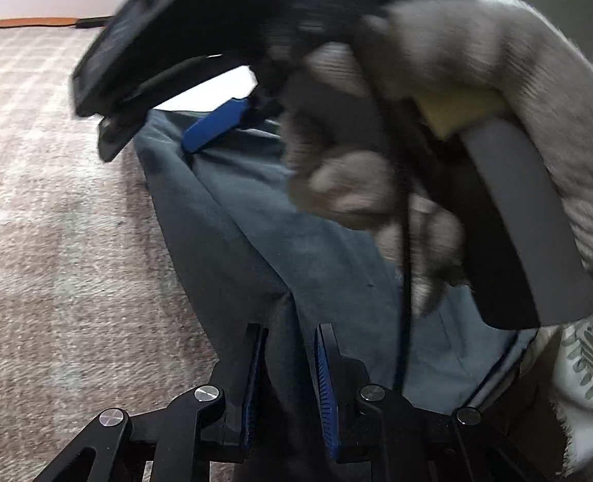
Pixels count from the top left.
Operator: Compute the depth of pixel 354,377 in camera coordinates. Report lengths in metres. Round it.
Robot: 0.09 metres
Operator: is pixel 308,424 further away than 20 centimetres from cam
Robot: No
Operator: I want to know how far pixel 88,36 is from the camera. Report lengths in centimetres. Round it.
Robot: 27 centimetres
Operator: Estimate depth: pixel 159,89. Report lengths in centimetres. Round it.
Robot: 11 centimetres
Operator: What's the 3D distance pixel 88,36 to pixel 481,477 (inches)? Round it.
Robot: 19 inches
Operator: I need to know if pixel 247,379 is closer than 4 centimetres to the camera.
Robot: No
